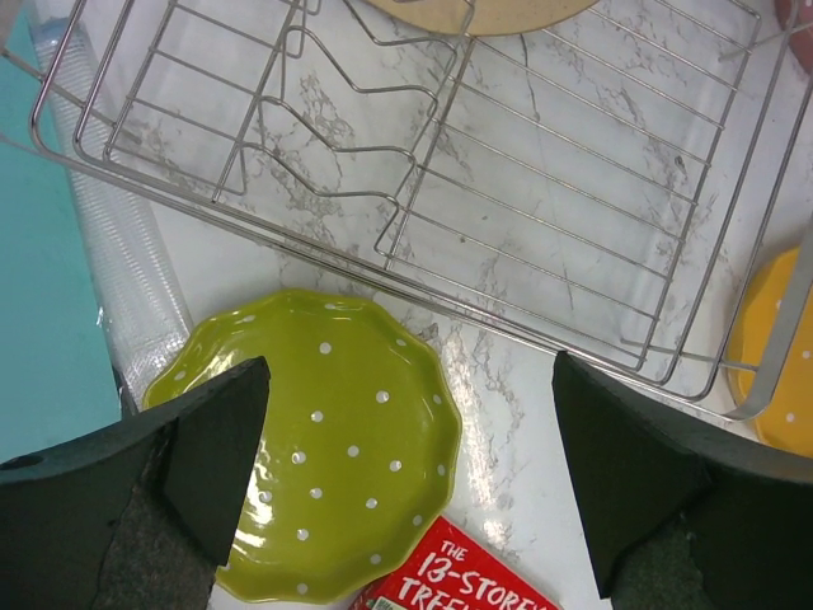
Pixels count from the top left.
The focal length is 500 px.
Forward distance along the gripper's axis, fingertips to the green plate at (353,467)?
A) 3.1 cm
B) 6.8 cm
C) 10.2 cm
D) 4.6 cm
D) 4.6 cm
does the gripper need to shift right to line up with the dish rack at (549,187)
A) No
B) Yes
B) Yes
Along the gripper's pointing direction, would the dish rack lie beyond a 30 cm advance?
A) No
B) Yes
A) No
Does the green plate sit on the left-hand side of the gripper in this picture?
A) Yes
B) No
A) Yes
